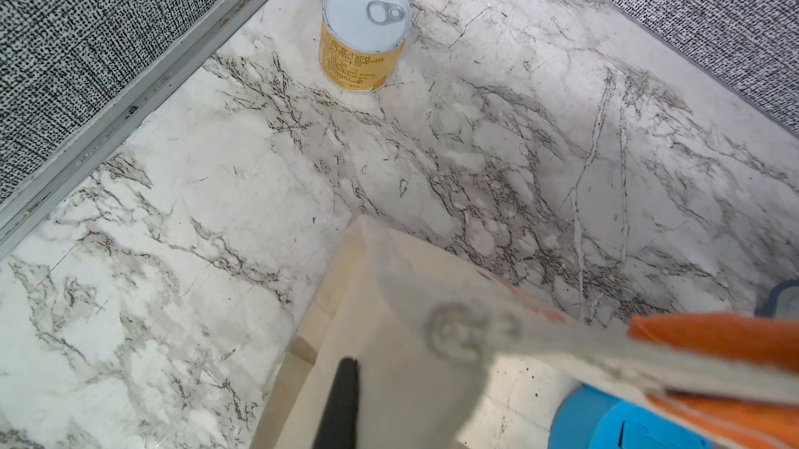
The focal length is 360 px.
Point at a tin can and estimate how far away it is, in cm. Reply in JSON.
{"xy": [364, 31], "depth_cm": 29.2}
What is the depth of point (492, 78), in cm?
37.4
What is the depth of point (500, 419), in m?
0.28
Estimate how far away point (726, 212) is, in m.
0.37
